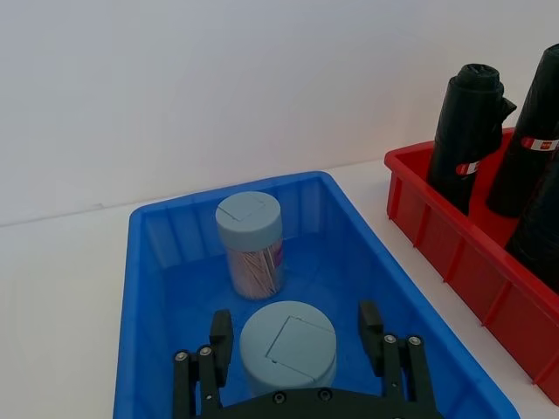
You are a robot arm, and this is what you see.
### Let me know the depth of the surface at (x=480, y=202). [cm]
around 38.1cm

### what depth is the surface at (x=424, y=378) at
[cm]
around 13.8cm

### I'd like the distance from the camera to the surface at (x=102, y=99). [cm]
around 33.6cm

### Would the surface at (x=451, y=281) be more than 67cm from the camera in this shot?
no

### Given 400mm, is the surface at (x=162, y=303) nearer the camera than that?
yes

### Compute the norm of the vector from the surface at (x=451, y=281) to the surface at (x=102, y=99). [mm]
around 366mm

